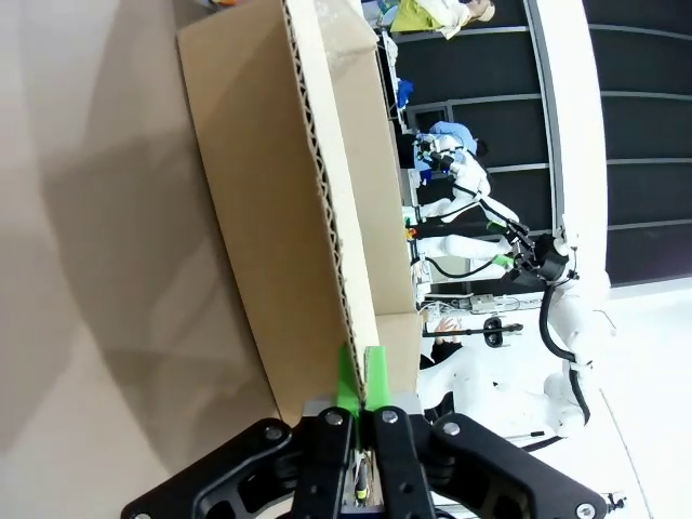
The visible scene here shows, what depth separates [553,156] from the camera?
13.841 ft

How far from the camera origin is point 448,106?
4274 millimetres

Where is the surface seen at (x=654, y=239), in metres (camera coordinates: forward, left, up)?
(4.266, -4.325, 0.365)

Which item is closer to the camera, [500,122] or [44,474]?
[44,474]

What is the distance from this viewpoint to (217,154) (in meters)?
0.232

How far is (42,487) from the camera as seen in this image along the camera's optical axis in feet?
0.330

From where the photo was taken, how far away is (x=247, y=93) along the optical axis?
0.211 m

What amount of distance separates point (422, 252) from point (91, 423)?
2138mm

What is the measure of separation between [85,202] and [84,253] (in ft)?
0.076

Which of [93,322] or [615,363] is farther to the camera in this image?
[615,363]

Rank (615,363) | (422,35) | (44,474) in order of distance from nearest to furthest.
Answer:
(44,474), (615,363), (422,35)

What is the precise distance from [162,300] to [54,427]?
0.313ft

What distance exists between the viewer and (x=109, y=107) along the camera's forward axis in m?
0.160

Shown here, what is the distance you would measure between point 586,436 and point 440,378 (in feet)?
9.982

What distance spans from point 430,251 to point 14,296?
212.4 centimetres

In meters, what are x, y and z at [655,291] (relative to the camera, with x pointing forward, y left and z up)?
(4.497, -4.585, -0.382)

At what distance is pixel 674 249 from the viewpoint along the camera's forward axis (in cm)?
424.5

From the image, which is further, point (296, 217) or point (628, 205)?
point (628, 205)

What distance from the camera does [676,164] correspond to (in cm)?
379.5

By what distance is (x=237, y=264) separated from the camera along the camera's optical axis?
26.0 cm

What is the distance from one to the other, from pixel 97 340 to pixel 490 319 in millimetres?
2146

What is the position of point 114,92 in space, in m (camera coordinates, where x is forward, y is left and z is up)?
(0.163, 0.119, 0.089)

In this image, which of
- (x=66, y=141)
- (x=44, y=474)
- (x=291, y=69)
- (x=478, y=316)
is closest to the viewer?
(x=44, y=474)
